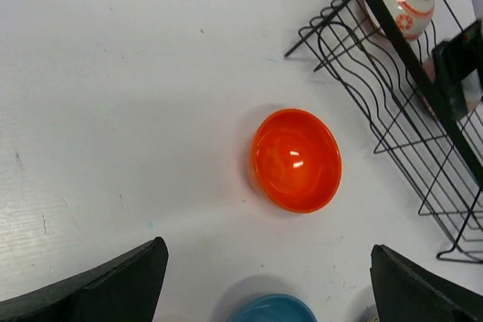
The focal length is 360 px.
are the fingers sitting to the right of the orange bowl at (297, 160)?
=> No
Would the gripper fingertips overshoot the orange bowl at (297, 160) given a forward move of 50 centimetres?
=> Yes
